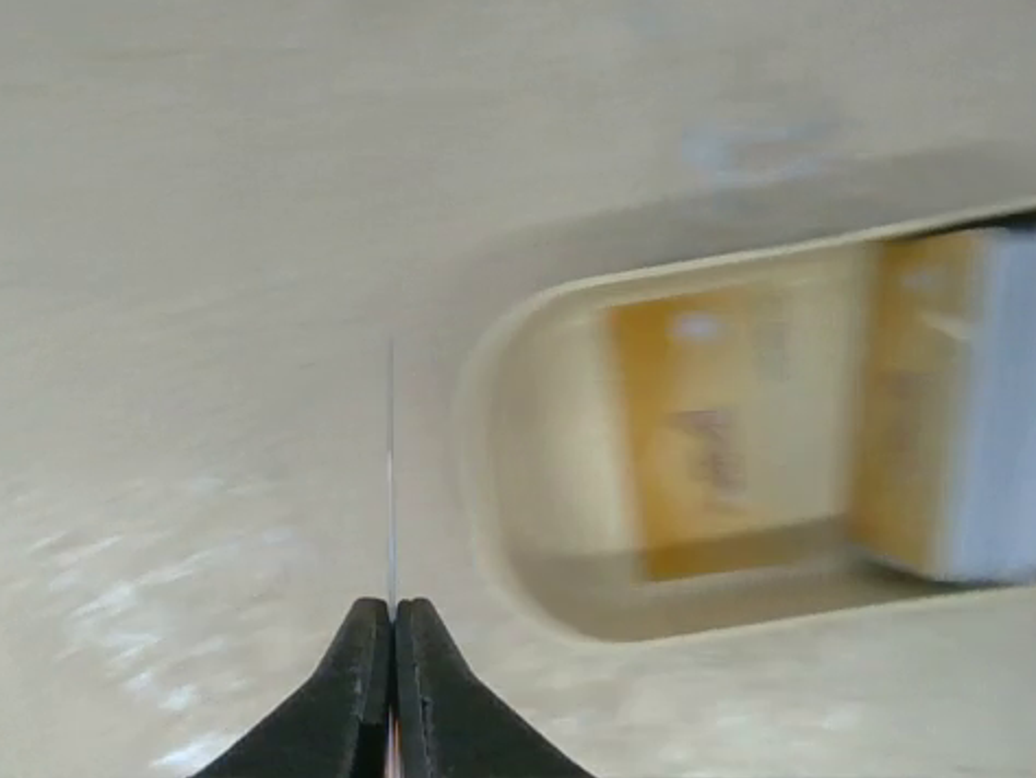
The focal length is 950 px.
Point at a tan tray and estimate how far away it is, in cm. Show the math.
Position in the image: (543, 416)
Edge pixels: (782, 242), (832, 610)
Size in the image = sqrt((832 - 782)**2 + (610 - 242)**2) = 371 px
Physical size ~ 11.4 cm
Depth = focal length * physical size / size in the image = 950 * 11.4 / 371 = 29.2 cm
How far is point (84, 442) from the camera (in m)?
0.313
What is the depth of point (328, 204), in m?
0.296
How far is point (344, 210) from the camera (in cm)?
29.6
